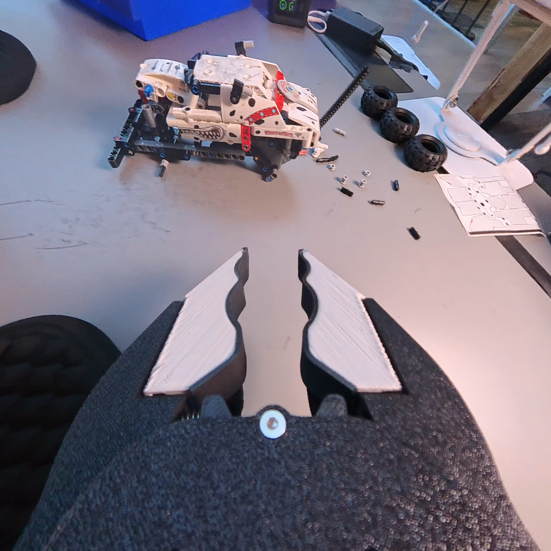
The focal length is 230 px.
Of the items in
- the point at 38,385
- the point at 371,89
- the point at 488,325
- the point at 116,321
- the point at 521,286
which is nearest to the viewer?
the point at 38,385

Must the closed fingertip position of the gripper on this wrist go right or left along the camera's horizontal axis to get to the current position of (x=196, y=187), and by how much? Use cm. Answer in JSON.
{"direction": "left", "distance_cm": 8.3}

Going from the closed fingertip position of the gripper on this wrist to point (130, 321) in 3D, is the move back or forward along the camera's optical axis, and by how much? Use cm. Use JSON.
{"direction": "forward", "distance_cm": 2.4}

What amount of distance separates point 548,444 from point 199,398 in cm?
30.3

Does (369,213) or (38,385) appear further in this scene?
(369,213)

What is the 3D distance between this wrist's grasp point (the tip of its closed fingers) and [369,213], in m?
0.177

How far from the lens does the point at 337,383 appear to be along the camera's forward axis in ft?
0.216

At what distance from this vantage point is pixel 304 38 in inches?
17.59

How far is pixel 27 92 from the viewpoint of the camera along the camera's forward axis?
10.08 inches

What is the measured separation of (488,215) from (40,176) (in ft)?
1.671

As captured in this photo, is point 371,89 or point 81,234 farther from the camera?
point 371,89

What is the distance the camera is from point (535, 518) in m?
0.169

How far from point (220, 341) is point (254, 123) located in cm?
19.7

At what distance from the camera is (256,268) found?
216mm

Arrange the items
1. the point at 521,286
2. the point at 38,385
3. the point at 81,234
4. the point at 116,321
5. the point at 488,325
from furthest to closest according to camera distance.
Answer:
the point at 521,286, the point at 488,325, the point at 81,234, the point at 116,321, the point at 38,385

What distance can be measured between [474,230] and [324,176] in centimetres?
20.2

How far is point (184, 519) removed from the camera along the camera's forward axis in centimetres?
3.9

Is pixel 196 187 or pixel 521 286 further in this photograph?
pixel 521 286

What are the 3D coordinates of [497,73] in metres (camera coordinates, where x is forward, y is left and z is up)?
(2.520, -2.419, 2.203)

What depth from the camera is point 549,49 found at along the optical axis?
4.939ft

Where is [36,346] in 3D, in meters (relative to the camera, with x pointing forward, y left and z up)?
(0.143, 0.148, -0.044)

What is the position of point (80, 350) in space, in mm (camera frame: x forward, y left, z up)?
(148, 125, -48)

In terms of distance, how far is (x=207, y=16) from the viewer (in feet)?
1.305

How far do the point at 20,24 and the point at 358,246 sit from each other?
52.4 cm

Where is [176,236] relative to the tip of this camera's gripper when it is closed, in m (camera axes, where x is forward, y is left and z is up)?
(0.063, 0.092, 0.022)

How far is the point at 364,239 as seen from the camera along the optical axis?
10.07 inches

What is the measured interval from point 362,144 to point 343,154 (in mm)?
44
